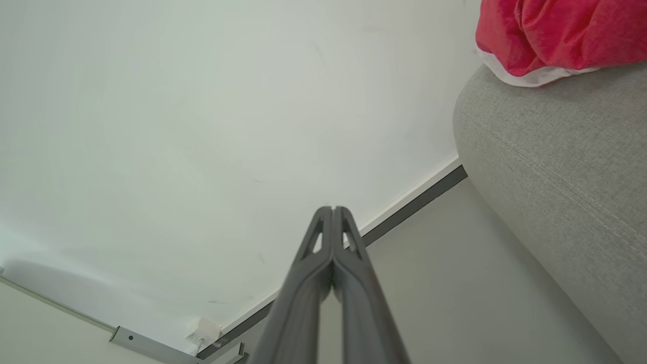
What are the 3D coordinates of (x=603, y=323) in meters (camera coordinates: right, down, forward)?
(0.219, 0.111, 0.201)

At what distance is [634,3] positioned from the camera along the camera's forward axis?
0.522 ft

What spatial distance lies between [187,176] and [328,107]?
0.385 meters

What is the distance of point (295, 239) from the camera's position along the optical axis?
0.828 meters

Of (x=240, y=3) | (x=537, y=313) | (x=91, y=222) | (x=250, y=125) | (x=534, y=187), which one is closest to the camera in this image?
(x=534, y=187)

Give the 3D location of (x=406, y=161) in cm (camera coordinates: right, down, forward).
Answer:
(20.3, -5.1, 70.6)

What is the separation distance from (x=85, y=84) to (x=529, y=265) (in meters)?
0.941

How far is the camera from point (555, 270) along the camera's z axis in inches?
9.84

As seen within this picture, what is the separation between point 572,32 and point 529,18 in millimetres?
34

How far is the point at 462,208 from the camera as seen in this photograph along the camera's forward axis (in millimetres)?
684

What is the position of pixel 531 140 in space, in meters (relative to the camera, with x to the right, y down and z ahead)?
(0.187, -0.038, 0.249)

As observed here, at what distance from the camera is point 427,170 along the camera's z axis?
2.367 feet

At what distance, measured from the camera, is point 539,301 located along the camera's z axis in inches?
17.30

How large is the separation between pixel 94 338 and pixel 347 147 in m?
0.853

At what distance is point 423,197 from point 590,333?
1.444ft

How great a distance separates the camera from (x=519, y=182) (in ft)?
0.853

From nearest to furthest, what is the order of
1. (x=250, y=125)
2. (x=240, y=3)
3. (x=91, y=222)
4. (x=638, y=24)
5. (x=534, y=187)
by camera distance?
(x=638, y=24) → (x=534, y=187) → (x=240, y=3) → (x=250, y=125) → (x=91, y=222)

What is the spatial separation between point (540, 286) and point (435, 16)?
0.525 m

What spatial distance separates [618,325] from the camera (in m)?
0.175

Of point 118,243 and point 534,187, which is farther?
point 118,243

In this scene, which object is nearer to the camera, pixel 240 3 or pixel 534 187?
pixel 534 187

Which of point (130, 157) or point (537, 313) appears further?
point (130, 157)

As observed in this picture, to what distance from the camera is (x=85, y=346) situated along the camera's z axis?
73.4 centimetres
